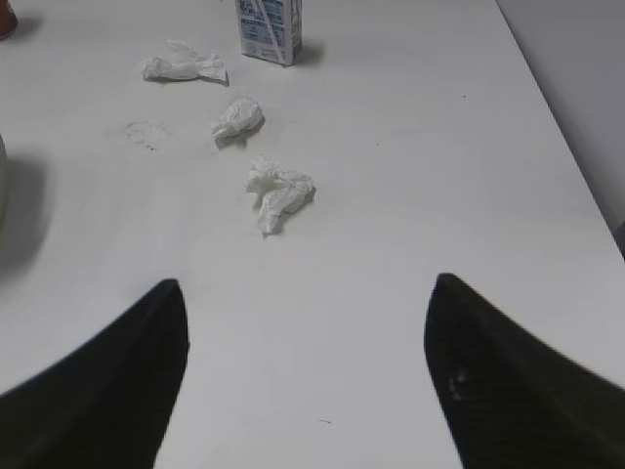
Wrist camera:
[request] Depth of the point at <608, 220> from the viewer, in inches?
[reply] It's 17.6 inches away.
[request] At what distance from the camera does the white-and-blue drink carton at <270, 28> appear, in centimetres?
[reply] About 51.4 centimetres from the camera.
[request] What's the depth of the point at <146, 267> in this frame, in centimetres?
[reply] Depth: 37.5 centimetres.
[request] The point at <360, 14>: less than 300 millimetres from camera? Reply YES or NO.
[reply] NO
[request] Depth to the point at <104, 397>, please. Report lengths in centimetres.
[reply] 7.5 centimetres from the camera.
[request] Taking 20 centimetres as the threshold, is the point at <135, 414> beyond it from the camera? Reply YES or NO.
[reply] NO
